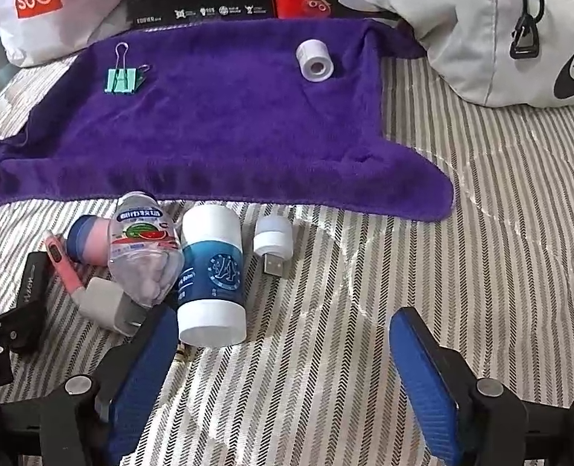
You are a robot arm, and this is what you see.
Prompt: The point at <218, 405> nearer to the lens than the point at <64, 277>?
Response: yes

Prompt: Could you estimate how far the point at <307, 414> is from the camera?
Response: approx. 171 mm

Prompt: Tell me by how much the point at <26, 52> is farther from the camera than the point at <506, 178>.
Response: approx. 173 mm

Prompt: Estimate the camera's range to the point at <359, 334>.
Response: approx. 193 mm

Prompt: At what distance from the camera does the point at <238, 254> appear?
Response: approx. 203 mm

